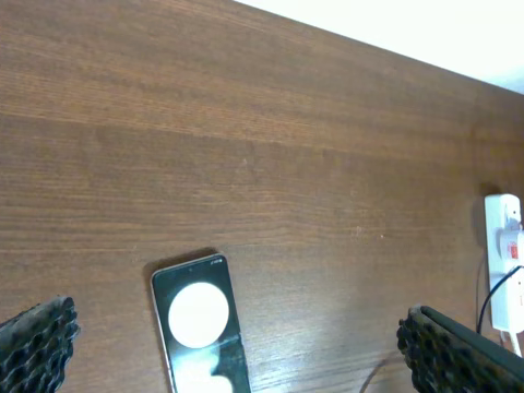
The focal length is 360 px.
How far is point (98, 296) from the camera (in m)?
0.284
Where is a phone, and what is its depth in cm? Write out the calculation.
Pixel: (191, 285)
Endpoints: (162, 337), (238, 322)
Apparent size = sqrt((238 - 162)^2 + (337 - 322)^2) = 77 px
Physical size: about 7.1 cm
Depth = focal length * physical size / apparent size = 360 * 7.1 / 77 = 33.2 cm
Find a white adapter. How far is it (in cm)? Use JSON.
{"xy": [515, 250], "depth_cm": 50.1}
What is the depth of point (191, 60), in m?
0.341
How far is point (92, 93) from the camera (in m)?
0.296
